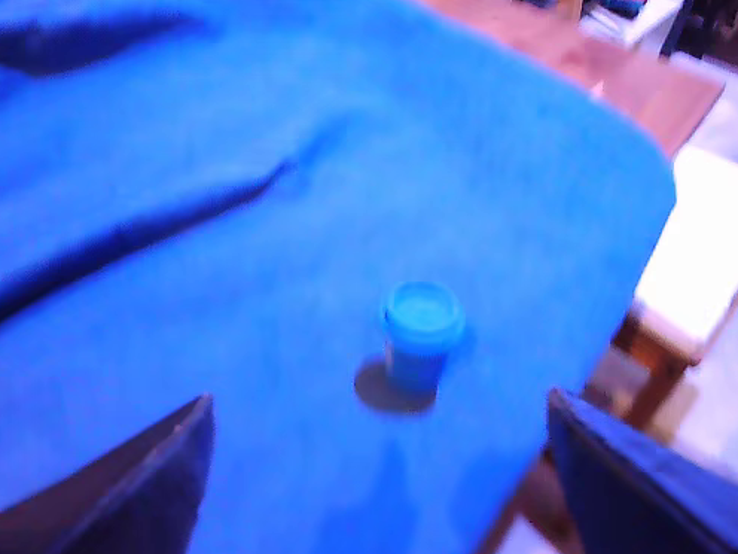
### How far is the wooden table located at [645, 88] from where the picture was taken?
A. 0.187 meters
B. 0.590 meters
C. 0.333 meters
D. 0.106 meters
B. 0.590 meters

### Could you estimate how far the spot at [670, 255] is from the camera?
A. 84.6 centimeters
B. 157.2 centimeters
A. 84.6 centimeters

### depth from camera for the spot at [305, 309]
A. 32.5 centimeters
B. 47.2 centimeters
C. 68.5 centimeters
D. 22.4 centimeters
A. 32.5 centimeters

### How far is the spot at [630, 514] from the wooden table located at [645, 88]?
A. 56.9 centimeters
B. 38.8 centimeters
A. 56.9 centimeters

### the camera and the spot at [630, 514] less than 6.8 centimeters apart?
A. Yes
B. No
B. No

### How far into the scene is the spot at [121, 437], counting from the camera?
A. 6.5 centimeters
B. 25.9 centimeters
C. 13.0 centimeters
B. 25.9 centimeters

